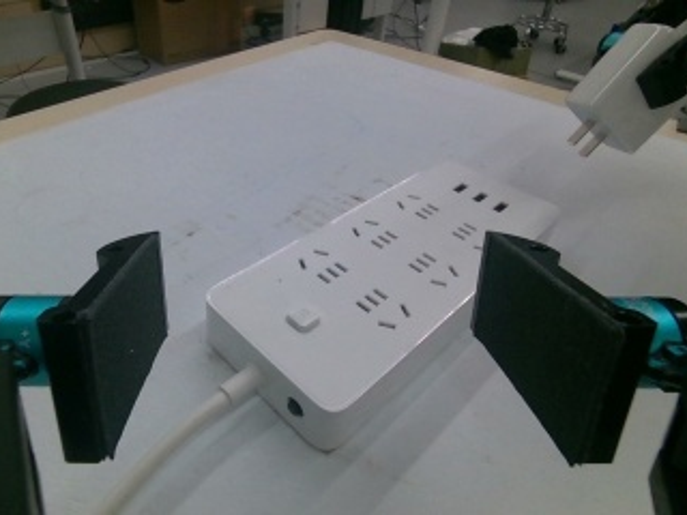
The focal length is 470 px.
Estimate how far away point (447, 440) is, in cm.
20.1
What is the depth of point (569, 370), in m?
0.08
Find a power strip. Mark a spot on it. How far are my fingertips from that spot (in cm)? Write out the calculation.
Where the fingertips would meet: at (320, 265), depth ≈ 11.2 cm
Power strip: at (344, 312), depth ≈ 21.6 cm
Ahead = object depth − fingertip depth = 21.6 − 11.2 = 10.4 cm
Right of the fingertips ≈ 2.0 cm
Down from the fingertips ≈ 2.3 cm
Straight-line distance = √(ahead² + right² + down²) = √(10.4² + 2.0² + 2.3²) = 10.8 cm
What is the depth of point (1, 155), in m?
0.37
